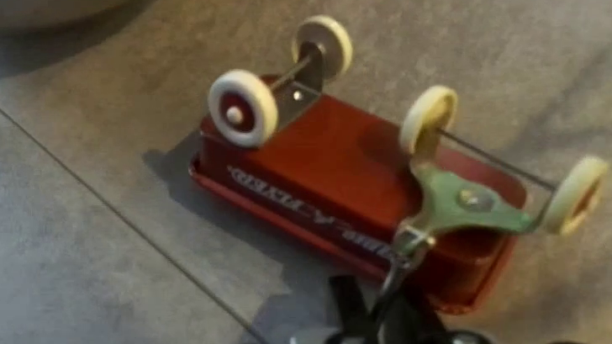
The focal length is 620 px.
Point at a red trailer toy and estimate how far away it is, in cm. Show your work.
Pixel: (395, 198)
Opposite edges: (217, 79), (515, 235)
Apparent size = sqrt((515 - 217)**2 + (235 - 79)**2) = 336 px
True size ~ 8.8 cm
Distance from the camera = focal length * true size / apparent size = 620 * 8.8 / 336 = 16.2 cm
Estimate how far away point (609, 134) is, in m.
0.208
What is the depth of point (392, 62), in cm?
22.8
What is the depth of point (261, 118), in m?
0.169
